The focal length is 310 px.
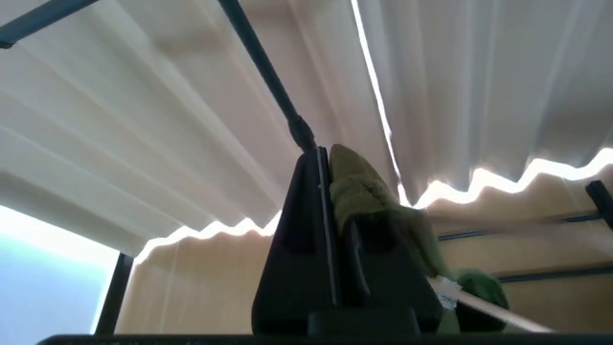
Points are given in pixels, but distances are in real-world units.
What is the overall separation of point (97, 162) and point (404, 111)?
37.36 inches

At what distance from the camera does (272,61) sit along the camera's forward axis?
70.0cm

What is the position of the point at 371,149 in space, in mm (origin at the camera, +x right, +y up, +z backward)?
(209, 57, -968)

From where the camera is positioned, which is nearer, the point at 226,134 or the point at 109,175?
the point at 226,134

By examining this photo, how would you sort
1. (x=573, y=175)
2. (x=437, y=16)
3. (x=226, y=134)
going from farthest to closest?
1. (x=573, y=175)
2. (x=226, y=134)
3. (x=437, y=16)

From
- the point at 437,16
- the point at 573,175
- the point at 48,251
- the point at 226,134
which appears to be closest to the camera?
the point at 437,16

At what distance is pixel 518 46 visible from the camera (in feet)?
2.250

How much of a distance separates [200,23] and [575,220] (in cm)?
123.3

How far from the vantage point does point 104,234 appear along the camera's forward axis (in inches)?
53.95

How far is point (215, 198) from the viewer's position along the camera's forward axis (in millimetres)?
1223

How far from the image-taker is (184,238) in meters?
1.602

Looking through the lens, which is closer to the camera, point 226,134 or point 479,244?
point 226,134

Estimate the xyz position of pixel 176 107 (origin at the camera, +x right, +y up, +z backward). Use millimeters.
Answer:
(-333, 161, -846)

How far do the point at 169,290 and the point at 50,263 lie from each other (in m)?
0.486

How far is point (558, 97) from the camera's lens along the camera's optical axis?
80.9cm

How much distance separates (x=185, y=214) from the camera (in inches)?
53.43

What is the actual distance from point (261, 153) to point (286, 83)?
28.8 centimetres

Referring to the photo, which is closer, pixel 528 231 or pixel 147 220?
pixel 528 231

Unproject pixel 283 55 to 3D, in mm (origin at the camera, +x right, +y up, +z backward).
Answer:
(-40, 250, -703)

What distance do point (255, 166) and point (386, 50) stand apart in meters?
0.542

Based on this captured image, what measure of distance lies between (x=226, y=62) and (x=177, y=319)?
3.879 feet

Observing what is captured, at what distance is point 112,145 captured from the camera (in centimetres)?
94.7

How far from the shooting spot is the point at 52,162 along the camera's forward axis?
0.995 metres
